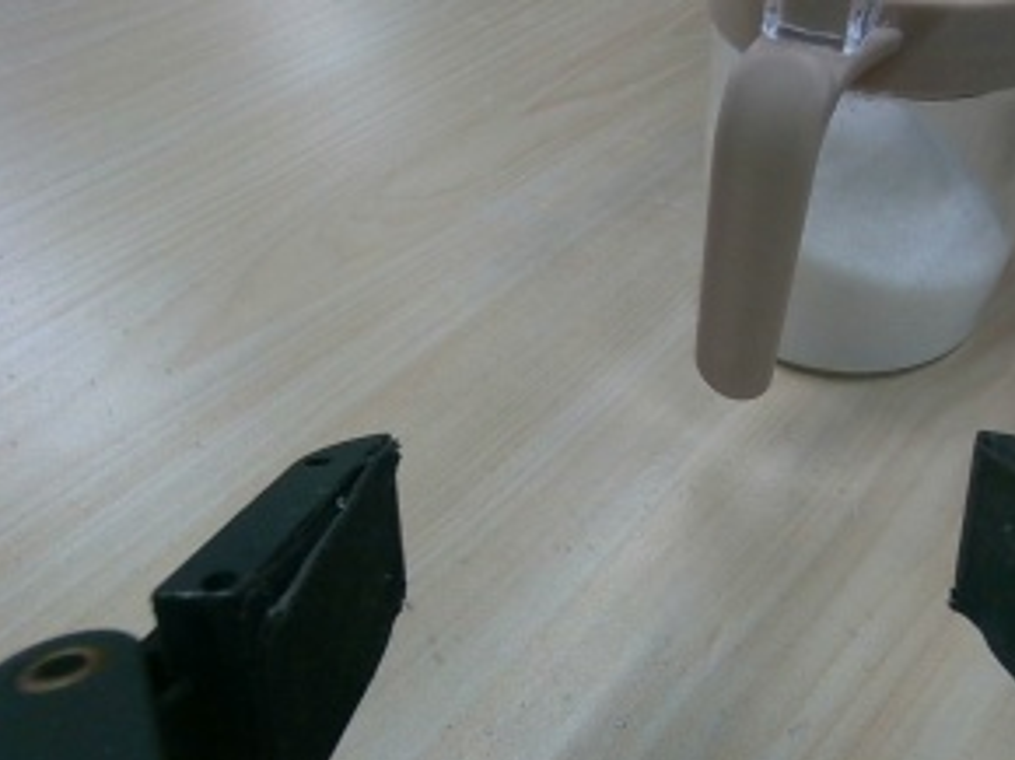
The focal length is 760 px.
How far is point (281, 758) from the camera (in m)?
0.068
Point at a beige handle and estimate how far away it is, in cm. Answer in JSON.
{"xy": [789, 78], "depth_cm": 11.9}
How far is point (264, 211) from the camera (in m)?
0.252
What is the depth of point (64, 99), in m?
0.309
